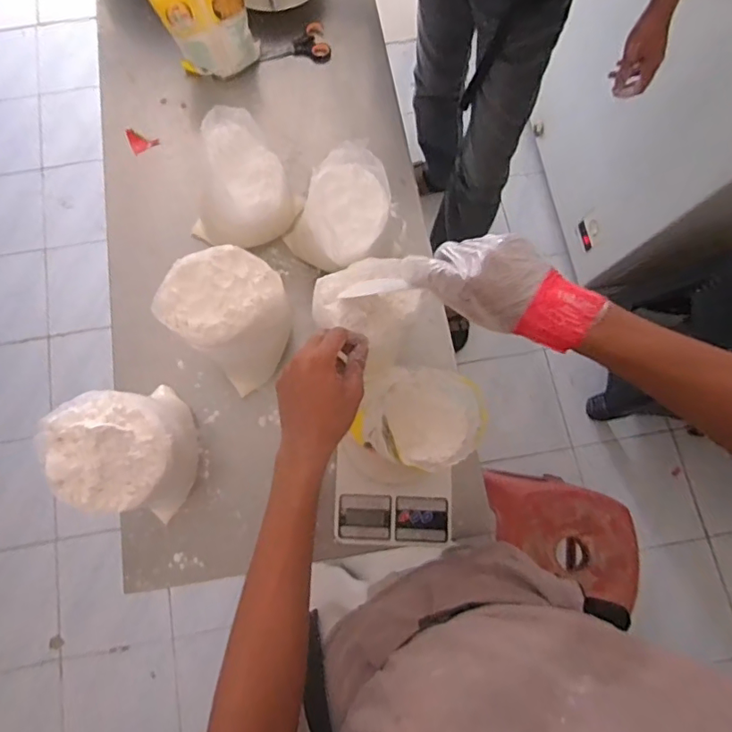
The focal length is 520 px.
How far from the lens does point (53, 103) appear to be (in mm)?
1688

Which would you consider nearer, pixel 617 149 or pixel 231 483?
pixel 231 483

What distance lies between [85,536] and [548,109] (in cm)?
186.1

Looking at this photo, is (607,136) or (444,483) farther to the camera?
(607,136)

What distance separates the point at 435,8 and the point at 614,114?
0.574 meters

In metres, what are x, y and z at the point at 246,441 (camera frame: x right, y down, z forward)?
(-0.172, 0.105, 0.722)

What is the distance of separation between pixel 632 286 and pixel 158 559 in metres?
1.491

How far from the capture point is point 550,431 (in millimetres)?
1607

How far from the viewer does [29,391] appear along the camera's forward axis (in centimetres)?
151.7

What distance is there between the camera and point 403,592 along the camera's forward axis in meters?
0.588

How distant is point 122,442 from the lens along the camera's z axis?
19.98 inches

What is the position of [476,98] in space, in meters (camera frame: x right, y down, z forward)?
(0.231, -0.567, 1.088)

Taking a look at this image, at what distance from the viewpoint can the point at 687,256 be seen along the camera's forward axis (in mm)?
1433

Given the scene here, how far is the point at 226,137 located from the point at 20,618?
145.9cm

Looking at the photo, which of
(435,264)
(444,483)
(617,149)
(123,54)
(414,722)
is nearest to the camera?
(414,722)

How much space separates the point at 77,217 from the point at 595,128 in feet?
5.207

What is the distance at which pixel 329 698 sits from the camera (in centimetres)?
50.6

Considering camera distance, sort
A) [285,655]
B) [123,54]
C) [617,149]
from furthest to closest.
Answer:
[617,149], [123,54], [285,655]

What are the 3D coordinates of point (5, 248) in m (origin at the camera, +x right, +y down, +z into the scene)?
(-1.187, -0.387, 1.587)

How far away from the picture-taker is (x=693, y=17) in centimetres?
106.6

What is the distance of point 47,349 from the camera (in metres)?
1.540

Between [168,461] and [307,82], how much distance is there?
2.267ft

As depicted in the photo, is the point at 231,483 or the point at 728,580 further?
the point at 728,580
